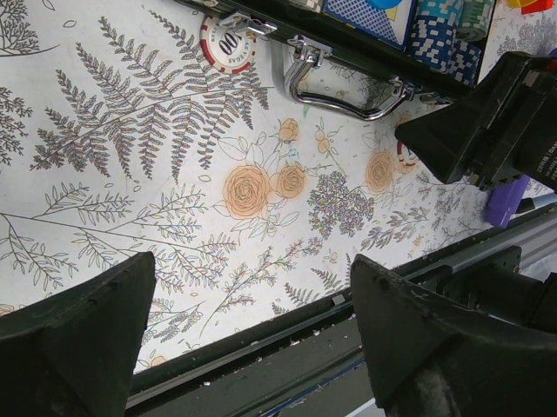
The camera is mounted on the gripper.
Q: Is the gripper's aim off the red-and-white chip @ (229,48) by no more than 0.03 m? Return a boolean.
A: True
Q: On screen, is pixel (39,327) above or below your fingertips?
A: Below
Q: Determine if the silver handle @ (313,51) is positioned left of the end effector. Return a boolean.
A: False
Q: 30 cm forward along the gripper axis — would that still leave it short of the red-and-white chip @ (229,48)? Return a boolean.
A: False
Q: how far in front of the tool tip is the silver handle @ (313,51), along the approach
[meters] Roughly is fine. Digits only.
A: 0.15
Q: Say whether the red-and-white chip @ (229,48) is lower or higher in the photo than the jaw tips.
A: Higher
